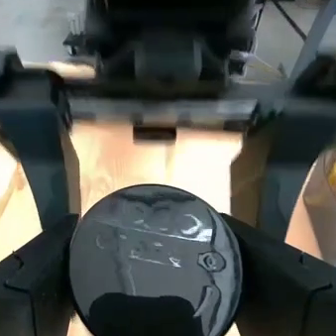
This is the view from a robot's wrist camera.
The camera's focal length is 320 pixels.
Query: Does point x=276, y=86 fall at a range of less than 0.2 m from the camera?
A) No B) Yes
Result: B
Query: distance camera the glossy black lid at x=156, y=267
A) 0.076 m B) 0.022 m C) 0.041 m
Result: A
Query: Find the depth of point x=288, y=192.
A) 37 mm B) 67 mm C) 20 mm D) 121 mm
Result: D
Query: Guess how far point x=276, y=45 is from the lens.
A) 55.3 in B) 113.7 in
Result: B
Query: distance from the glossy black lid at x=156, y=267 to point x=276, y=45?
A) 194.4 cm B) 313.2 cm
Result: B
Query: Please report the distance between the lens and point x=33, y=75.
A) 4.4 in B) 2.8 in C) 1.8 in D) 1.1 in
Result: A
